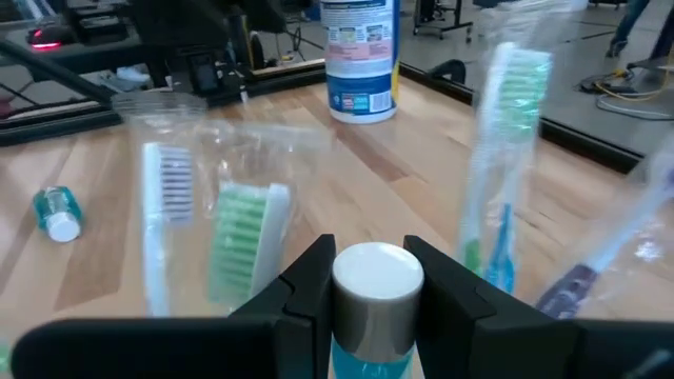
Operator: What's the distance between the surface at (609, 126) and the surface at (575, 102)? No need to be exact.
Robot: 45 centimetres
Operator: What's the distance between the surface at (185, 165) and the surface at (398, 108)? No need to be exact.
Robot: 47 centimetres
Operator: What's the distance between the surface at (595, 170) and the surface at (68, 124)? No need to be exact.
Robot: 74 centimetres
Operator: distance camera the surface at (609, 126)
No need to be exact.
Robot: 236 centimetres
